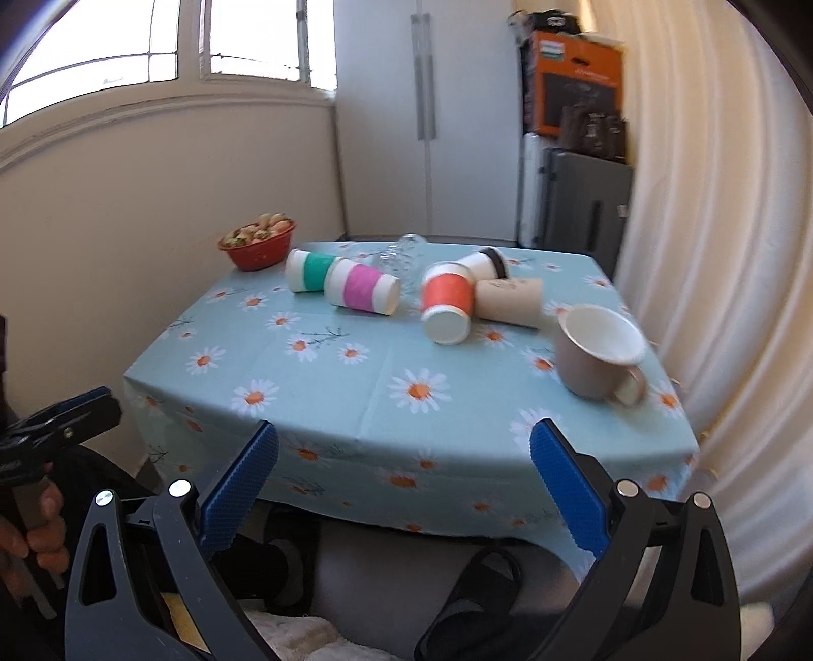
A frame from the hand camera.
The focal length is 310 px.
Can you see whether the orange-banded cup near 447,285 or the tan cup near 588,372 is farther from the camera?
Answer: The orange-banded cup
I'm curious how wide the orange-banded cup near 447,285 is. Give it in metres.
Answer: 0.064 m
